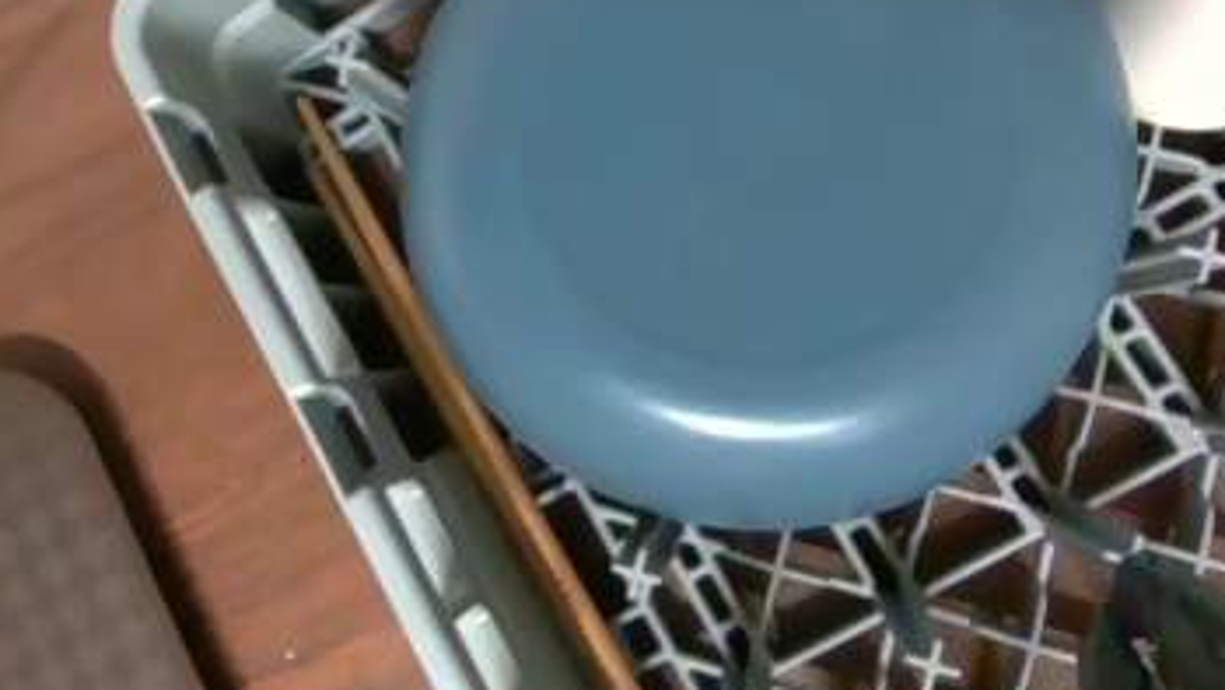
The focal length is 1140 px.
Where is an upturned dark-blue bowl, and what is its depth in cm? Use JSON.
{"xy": [764, 148], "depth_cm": 27.2}
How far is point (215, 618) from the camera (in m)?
0.41
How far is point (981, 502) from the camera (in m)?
0.34
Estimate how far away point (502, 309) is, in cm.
28.9
